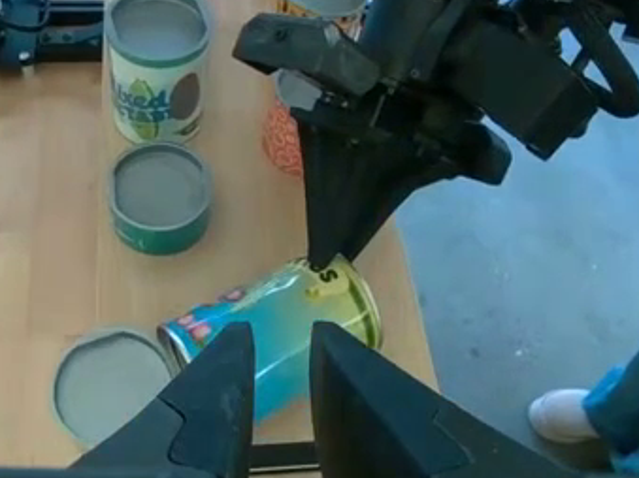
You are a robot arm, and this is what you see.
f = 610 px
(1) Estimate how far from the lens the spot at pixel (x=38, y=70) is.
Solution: Its depth is about 60.9 centimetres.
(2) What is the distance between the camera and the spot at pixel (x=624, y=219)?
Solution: 166.4 centimetres.
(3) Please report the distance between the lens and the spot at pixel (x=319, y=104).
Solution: About 29.2 centimetres.
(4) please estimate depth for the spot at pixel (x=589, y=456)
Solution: Somewhere near 130.5 centimetres.
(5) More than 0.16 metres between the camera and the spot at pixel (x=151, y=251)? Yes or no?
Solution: Yes.
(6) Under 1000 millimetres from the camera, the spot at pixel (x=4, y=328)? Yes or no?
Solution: Yes.
